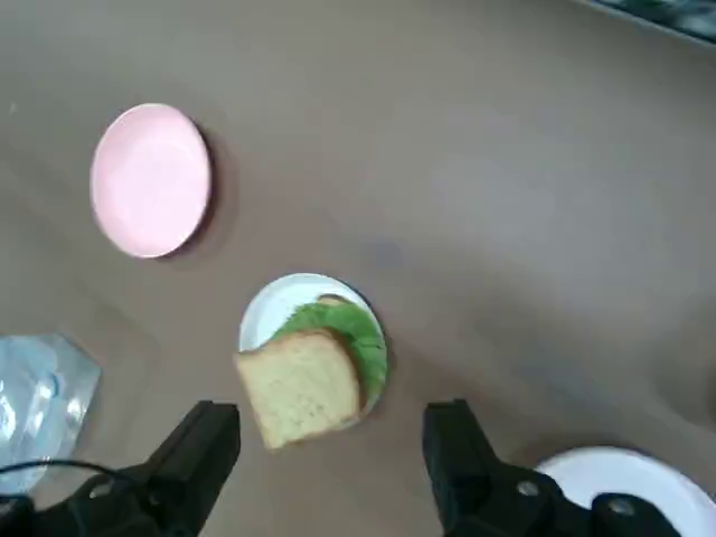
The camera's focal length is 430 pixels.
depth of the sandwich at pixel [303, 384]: 44.6 cm
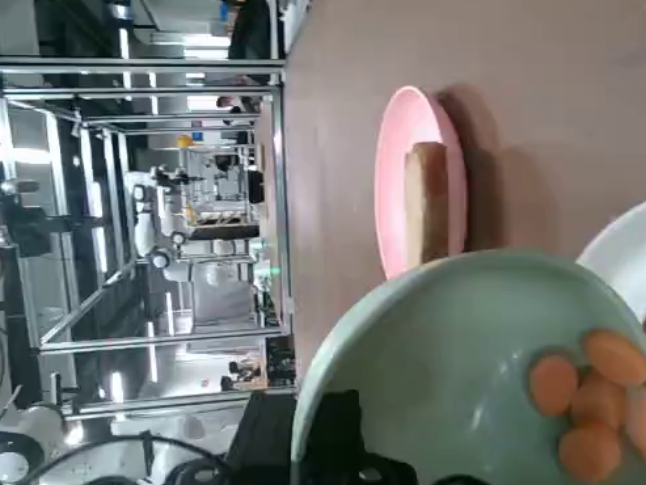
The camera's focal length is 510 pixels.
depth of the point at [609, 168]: 23.5 cm
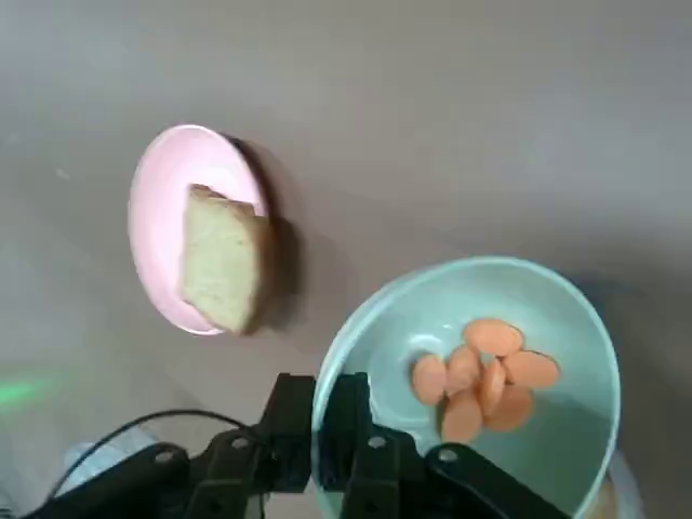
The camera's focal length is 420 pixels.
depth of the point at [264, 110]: 36.5 cm
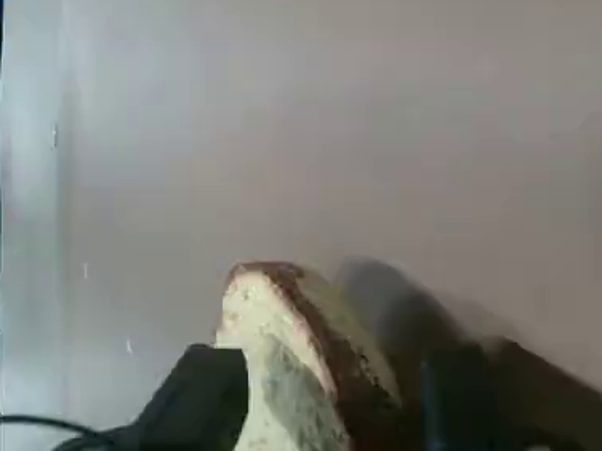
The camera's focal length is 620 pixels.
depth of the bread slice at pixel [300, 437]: 16.6 cm
